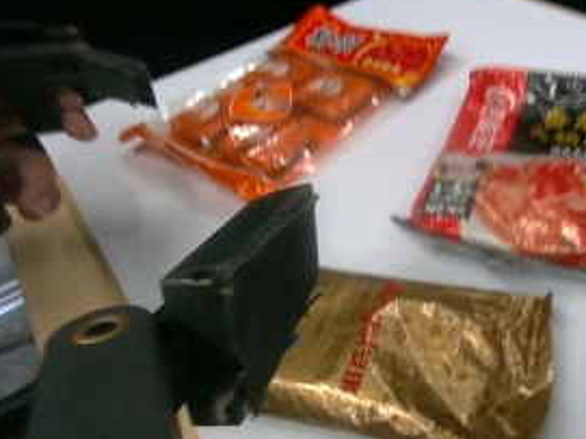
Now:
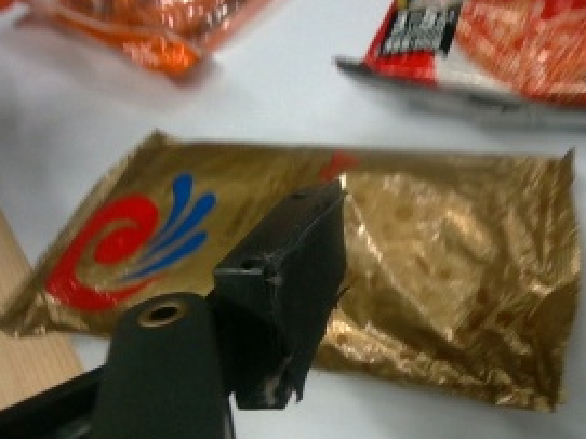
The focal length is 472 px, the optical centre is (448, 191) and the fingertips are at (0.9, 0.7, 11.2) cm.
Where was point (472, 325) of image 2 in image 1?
[479, 414]
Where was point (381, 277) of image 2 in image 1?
[420, 376]
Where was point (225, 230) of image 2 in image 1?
[312, 334]
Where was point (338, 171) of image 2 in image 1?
[391, 298]
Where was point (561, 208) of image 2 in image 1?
[542, 334]
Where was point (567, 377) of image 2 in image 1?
out of view
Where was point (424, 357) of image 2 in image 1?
[448, 433]
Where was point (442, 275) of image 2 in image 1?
[460, 377]
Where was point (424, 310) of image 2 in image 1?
[448, 400]
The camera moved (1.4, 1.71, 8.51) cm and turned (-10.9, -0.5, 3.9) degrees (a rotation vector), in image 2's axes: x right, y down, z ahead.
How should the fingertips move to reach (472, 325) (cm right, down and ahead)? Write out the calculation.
Match in image 1: (479, 414)
Lens distortion: small
Without the rotation = (479, 414) rotated by (10.9, 0.5, -3.9) degrees = (492, 310)
Shift in x = 492 - 472 = 20 px
Pixels from centre = 492 - 448 = 44 px
Depth = (focal length * move right - pixels from centre * move ahead) / shift = (472 * 1.4 - 44 * 8.51) / 20 = (660.8 - 374.44) / 20 = 286.36 / 20 = 14.3 cm
Right of the camera = (x - centre x) * depth / focal length = (472 - 448) * 14.3 / 472 = 0.7 cm
Down from the camera = (y - centre y) * depth / focal length = (325 - 191) * 14.3 / 472 = 4.1 cm
Offset = (right, down, depth) - fingertips = (0.7, 4.1, 14.3) - (0.9, 0.7, 11.2) = (-0.2, 3.4, 3.1) cm
Is that point where the fingertips would close? no
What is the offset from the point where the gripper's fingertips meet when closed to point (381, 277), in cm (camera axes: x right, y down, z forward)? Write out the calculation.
Match in image 1: (420, 376)
Lens distortion: small
Without the rotation = (420, 376) rotated by (10.9, 0.5, -3.9) degrees = (435, 280)
Shift in x = 435 - 381 = 54 px
Pixels from centre = 435 - 448 = -13 px
Depth = (focal length * move right - pixels from centre * move ahead) / shift = (472 * 1.4 - (-13) * 8.51) / 54 = (660.8 - (-110.63)) / 54 = 771.43 / 54 = 14.3 cm
Right of the camera = (x - centre x) * depth / focal length = (381 - 448) * 14.3 / 472 = -2.0 cm
Down from the camera = (y - centre y) * depth / focal length = (277 - 191) * 14.3 / 472 = 2.6 cm
Offset = (right, down, depth) - fingertips = (-2.0, 2.6, 14.3) - (0.9, 0.7, 11.2) = (-2.9, 1.9, 3.1) cm
Is that point where the fingertips would close? no
